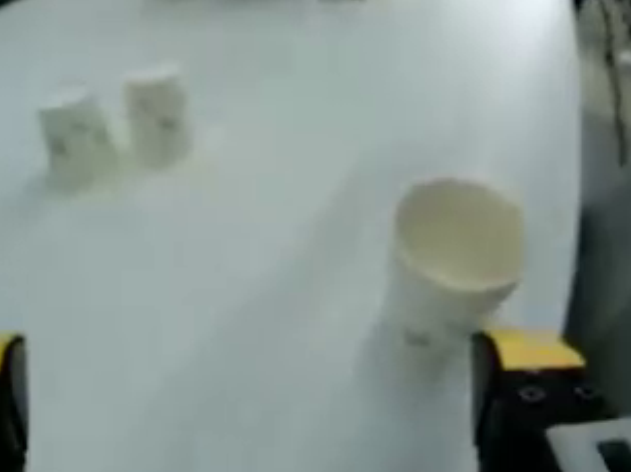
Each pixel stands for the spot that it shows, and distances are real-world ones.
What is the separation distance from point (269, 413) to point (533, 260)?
225 millimetres

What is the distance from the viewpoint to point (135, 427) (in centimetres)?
23.0

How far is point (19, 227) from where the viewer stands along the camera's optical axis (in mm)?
324

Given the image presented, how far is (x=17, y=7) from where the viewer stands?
0.76 meters

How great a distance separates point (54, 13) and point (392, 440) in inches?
36.80

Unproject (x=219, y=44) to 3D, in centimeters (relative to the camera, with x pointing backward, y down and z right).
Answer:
(-56.1, -26.7, -13.0)

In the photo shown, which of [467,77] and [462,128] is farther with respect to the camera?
[467,77]

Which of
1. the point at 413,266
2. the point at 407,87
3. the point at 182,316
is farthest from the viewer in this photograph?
the point at 407,87

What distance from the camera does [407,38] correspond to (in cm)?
57.9

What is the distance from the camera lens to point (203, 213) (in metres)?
0.35

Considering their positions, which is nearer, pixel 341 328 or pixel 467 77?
pixel 341 328

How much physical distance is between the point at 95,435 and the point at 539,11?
930mm

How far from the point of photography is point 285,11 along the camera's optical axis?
651mm

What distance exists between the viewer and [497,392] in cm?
9.0

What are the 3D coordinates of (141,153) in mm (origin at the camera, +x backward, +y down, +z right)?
(-377, -74, -160)

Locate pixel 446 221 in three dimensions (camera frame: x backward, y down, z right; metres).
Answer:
(-0.229, -0.006, 0.071)

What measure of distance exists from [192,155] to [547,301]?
0.33 m

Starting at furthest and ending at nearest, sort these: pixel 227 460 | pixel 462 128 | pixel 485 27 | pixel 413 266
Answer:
pixel 485 27
pixel 462 128
pixel 227 460
pixel 413 266

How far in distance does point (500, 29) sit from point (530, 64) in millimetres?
124

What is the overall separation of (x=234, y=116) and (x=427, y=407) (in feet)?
1.10

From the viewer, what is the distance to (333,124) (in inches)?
17.02

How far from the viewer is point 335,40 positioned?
568 millimetres

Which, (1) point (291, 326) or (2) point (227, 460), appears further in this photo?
(1) point (291, 326)
